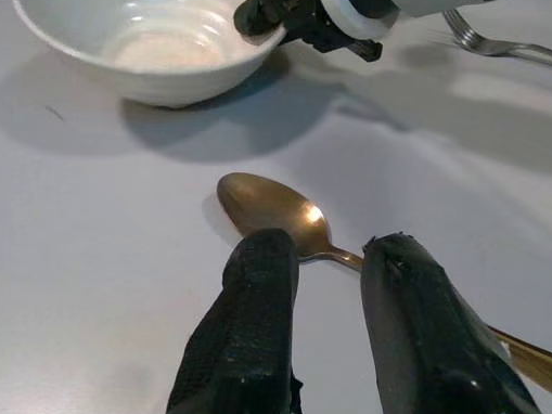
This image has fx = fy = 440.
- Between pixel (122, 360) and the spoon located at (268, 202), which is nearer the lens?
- I'd say pixel (122, 360).
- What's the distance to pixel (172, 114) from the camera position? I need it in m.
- 0.302 m, roughly.
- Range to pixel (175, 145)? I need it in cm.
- I'd estimate 28.1 cm.
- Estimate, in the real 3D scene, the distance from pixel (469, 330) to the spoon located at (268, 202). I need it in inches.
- That's roughly 6.8 in.
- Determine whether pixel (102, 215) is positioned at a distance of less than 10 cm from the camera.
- No.
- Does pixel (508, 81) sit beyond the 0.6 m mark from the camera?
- No.
